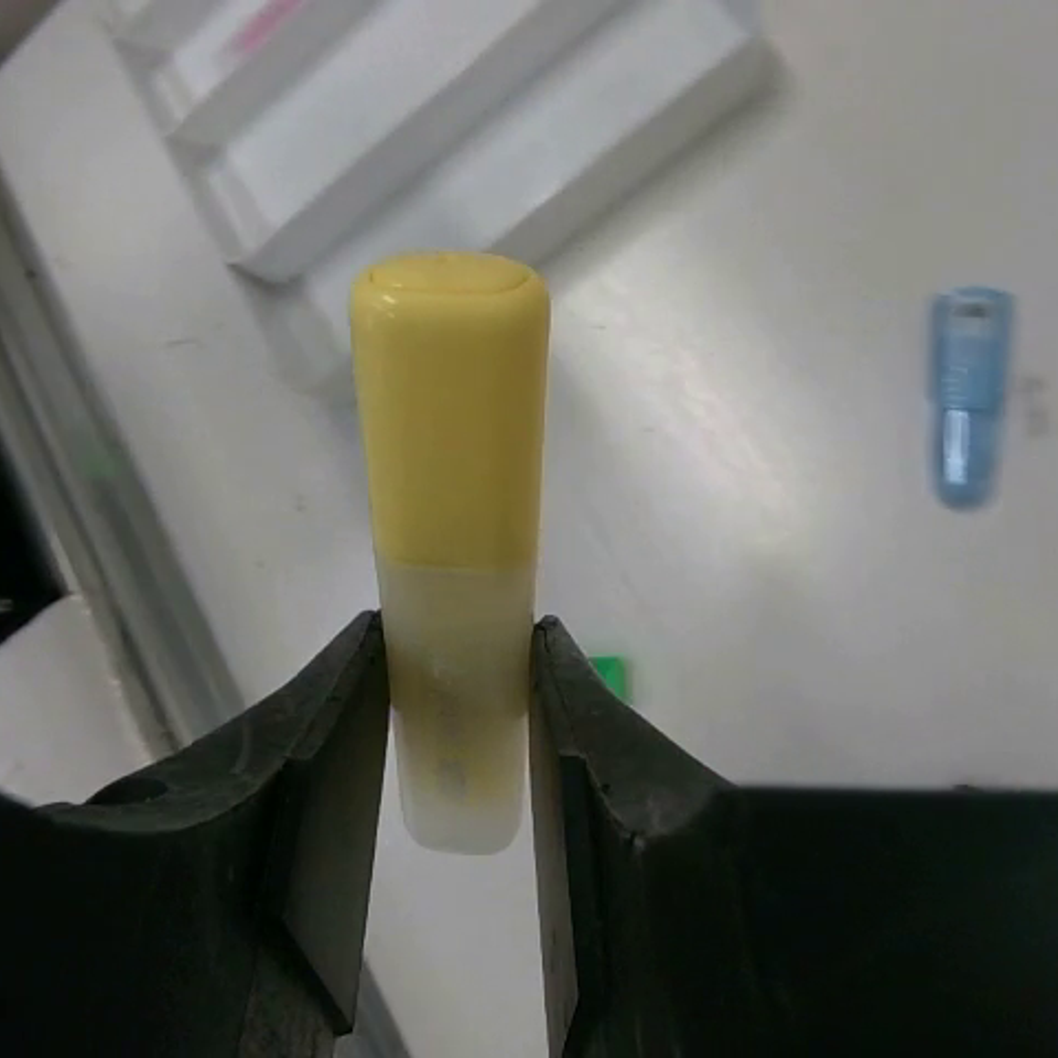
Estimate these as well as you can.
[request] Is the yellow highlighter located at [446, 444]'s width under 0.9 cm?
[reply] no
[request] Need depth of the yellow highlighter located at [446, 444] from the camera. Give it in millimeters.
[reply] 107
